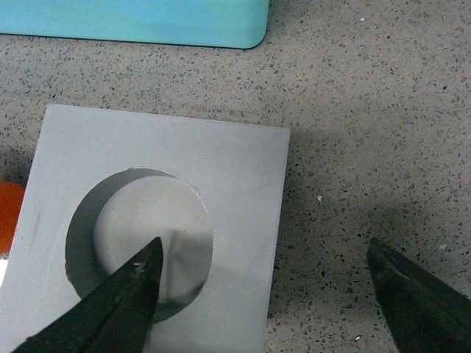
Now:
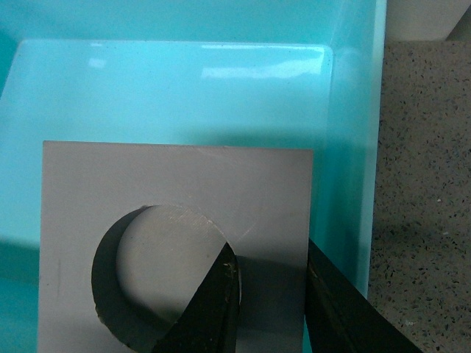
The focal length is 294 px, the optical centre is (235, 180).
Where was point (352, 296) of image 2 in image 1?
on the gripper
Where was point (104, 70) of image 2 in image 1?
out of view
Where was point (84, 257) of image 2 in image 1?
moved
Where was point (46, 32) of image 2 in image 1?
out of view
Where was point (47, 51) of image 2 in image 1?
out of view
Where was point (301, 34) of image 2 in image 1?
out of view
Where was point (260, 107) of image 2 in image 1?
out of view
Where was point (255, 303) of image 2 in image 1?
moved
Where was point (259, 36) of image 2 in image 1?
out of view
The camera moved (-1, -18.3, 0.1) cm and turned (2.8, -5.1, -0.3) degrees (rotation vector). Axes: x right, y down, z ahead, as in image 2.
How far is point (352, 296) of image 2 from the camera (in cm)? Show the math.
Same point in image 1: it moves with the camera, so can't triangulate
Depth ≈ 7.1 cm
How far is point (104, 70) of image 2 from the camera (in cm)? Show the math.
Same point in image 1: out of view, so can't triangulate
Depth ≈ 26.0 cm
